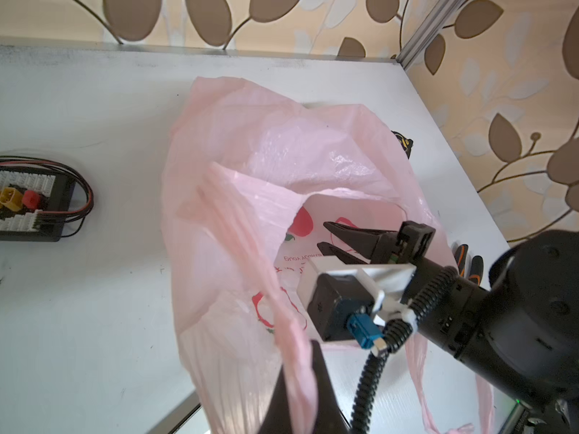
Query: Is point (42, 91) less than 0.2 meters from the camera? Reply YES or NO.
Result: NO
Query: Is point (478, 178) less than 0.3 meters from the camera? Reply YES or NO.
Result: NO
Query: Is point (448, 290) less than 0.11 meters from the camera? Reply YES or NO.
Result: NO
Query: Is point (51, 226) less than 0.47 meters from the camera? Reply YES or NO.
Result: YES
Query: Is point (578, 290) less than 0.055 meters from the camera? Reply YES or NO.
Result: NO
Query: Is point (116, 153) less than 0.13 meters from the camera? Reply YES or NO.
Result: NO
